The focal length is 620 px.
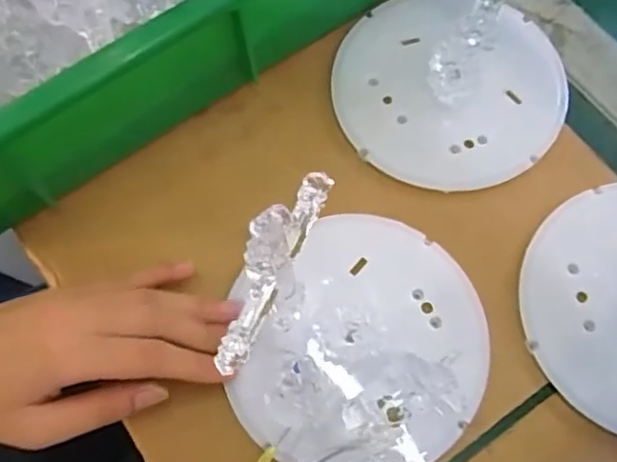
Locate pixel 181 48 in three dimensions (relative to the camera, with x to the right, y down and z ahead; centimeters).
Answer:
(-6.0, -8.7, 29.4)

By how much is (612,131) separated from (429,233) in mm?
124

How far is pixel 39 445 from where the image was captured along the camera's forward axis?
28.1 cm

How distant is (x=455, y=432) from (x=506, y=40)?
222 millimetres

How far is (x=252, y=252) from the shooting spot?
0.690 feet

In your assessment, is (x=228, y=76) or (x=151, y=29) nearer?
(x=151, y=29)

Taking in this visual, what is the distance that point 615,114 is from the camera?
0.359m

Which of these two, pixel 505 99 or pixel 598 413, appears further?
pixel 505 99

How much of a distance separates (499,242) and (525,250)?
1.4 cm

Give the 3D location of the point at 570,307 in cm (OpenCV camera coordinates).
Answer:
(13.2, 3.8, 31.2)

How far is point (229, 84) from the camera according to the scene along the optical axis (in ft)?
1.185

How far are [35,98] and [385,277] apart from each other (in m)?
0.186

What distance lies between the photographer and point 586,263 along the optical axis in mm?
318

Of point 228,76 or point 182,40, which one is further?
point 228,76

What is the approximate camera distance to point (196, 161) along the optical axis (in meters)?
0.362

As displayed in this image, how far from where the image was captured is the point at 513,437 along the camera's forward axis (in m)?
0.299

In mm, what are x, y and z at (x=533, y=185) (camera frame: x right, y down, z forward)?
(122, -25, 336)

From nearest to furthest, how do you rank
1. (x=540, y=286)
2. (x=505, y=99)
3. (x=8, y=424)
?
(x=8, y=424) → (x=540, y=286) → (x=505, y=99)

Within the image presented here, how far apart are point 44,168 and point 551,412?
279 millimetres

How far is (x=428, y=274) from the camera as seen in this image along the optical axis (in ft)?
1.053

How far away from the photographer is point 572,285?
1.036 ft

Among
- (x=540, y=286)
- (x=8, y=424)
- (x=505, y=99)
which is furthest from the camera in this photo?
(x=505, y=99)
